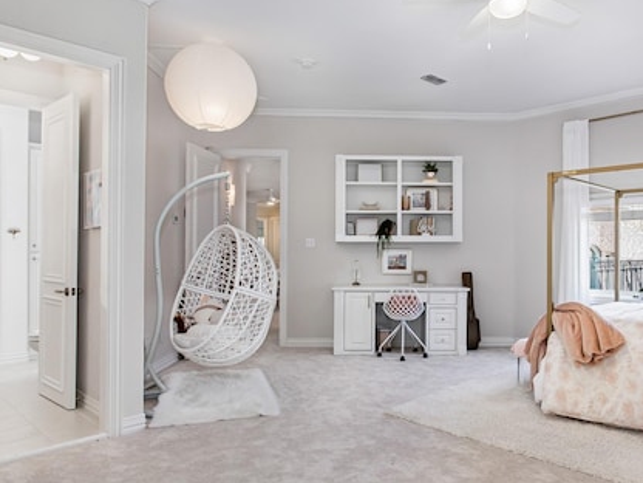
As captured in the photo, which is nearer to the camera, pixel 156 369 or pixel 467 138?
pixel 156 369

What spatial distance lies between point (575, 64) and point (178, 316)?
152 inches

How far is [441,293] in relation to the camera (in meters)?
5.14

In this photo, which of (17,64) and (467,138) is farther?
(467,138)

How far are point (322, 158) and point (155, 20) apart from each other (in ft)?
8.12

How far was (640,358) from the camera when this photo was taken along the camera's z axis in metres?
2.80

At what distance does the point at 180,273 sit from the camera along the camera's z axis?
5.04 metres

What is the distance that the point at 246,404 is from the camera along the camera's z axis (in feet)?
11.4

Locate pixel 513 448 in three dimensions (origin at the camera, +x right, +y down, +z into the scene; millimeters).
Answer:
(1063, 1139, 2650)

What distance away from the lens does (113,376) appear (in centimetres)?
308

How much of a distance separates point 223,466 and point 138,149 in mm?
1879

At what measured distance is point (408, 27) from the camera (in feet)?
11.6

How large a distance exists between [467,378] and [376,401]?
3.32 feet

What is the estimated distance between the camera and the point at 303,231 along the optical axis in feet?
18.9

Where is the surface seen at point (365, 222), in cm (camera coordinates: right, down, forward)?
(52, -22, 567)

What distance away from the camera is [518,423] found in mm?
3010

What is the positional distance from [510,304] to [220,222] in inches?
134

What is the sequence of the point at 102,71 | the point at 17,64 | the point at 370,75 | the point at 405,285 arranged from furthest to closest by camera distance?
the point at 405,285
the point at 370,75
the point at 17,64
the point at 102,71

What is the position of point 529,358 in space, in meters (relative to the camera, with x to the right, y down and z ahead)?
(1.50, 0.84, 3.46)

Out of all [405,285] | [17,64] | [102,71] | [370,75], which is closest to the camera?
[102,71]

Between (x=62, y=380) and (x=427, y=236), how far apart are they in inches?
141

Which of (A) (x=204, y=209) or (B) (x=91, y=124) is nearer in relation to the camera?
(B) (x=91, y=124)

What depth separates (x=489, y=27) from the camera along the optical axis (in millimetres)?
2966
